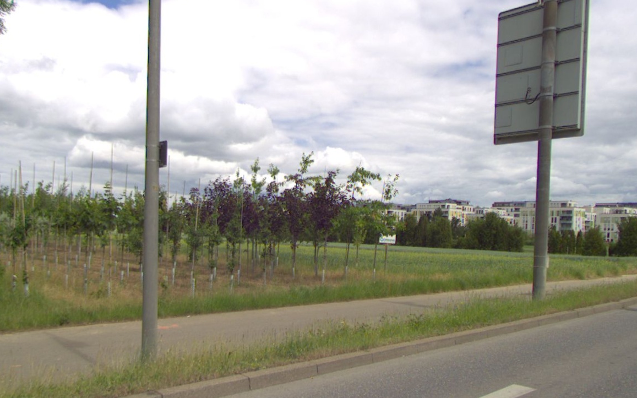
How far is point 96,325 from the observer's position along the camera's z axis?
436 inches

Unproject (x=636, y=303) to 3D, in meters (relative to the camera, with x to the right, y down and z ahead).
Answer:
(7.82, 2.53, 14.55)

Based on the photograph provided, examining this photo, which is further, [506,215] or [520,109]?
[506,215]

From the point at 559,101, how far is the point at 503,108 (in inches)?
54.8

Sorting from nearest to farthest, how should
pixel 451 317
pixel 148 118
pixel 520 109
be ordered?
1. pixel 148 118
2. pixel 451 317
3. pixel 520 109

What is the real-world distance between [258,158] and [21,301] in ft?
65.9

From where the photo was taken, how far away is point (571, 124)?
47.8 feet

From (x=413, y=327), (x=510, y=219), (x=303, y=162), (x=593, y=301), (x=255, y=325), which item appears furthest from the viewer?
(x=510, y=219)

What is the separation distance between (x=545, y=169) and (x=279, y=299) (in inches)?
305

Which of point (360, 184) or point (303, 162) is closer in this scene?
point (360, 184)

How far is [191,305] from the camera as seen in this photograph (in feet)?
44.4

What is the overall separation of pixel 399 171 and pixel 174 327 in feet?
53.2

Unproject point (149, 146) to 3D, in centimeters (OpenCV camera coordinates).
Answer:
(-194, -58, 614)

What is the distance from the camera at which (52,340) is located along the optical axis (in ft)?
30.0

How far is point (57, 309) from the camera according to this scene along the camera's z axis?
1143 centimetres

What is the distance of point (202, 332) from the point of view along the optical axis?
10692mm

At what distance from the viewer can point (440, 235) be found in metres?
81.3

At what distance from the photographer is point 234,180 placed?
3343 centimetres

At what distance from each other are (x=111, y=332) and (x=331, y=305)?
7522 millimetres

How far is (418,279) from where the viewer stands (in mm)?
21901

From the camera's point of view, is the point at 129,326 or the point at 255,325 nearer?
the point at 129,326

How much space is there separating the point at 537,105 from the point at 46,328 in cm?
1296

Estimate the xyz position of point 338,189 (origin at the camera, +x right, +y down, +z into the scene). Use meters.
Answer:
(0.83, -0.40, 25.09)
